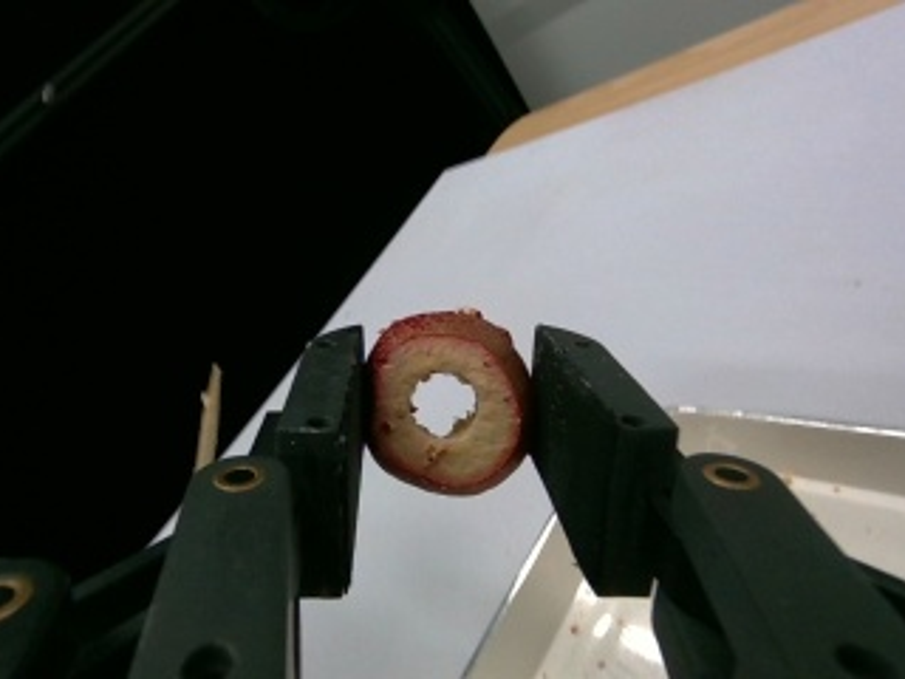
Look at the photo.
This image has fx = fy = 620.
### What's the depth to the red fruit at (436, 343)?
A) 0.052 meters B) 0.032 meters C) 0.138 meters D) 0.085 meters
D)

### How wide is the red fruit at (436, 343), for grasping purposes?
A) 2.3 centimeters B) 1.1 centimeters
A)

